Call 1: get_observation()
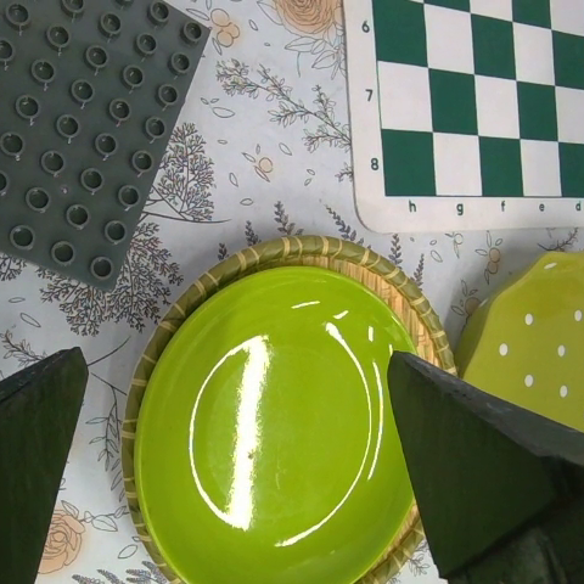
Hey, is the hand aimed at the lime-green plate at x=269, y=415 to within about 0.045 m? no
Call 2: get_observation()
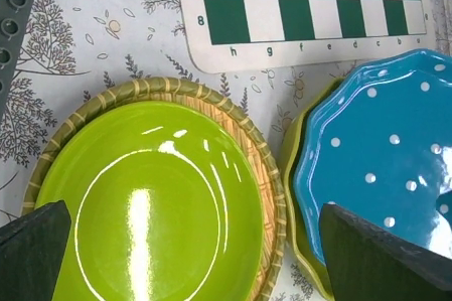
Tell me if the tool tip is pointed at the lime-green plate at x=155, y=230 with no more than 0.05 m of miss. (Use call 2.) no
